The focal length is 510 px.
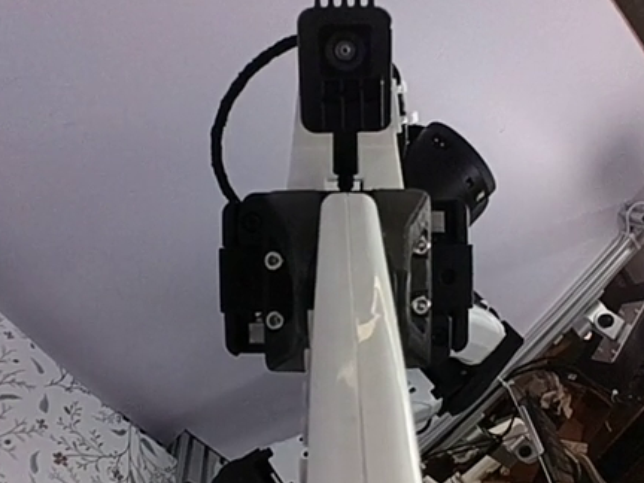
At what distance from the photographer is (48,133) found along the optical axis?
1.934 ft

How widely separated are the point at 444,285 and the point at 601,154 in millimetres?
646

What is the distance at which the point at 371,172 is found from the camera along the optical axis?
0.676 feet

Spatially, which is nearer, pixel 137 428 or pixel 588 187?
pixel 137 428

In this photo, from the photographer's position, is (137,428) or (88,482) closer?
(88,482)

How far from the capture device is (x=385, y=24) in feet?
0.574

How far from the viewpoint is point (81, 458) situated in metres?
0.481

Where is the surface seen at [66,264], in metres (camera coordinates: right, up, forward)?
(-0.343, -0.028, 0.623)

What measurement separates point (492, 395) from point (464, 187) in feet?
1.819

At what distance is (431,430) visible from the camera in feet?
2.404

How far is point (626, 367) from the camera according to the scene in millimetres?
615

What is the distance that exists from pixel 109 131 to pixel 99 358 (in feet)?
1.006

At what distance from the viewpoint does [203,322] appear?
0.665m

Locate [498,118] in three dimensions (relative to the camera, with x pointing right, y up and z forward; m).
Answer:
(0.244, 0.174, 0.666)

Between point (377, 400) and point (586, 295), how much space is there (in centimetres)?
76.5

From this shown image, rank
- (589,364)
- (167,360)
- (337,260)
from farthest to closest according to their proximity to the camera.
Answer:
(589,364)
(167,360)
(337,260)

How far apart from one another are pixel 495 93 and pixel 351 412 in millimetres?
675

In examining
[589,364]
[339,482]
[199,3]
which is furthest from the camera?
[589,364]

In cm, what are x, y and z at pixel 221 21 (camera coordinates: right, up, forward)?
(-12.9, 27.7, 59.5)

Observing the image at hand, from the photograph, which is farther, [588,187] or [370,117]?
[588,187]

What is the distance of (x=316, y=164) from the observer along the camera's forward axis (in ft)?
0.676

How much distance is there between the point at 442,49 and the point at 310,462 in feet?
2.173

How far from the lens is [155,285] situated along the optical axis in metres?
0.646
